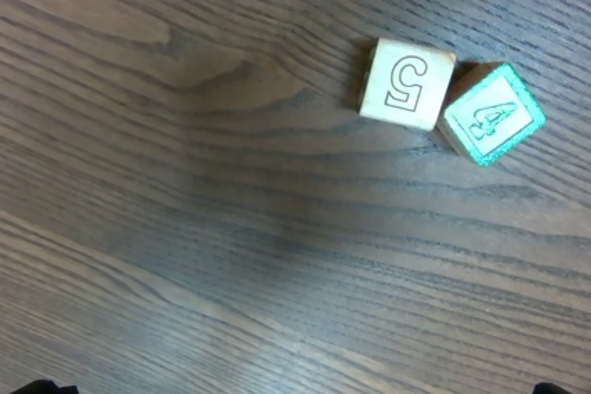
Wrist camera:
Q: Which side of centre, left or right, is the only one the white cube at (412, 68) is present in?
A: right
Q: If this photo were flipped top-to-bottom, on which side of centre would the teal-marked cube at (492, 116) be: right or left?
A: right
